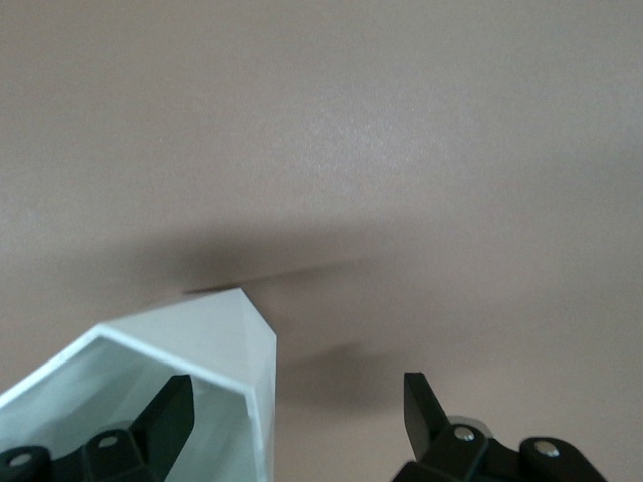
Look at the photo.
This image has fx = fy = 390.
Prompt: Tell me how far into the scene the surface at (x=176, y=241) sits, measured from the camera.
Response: 0.188 m

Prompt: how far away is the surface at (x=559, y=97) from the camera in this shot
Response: 0.186 m

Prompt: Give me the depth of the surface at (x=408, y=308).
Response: 0.195 m

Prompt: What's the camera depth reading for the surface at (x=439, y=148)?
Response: 0.187 m

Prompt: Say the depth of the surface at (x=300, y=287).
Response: 0.193 m

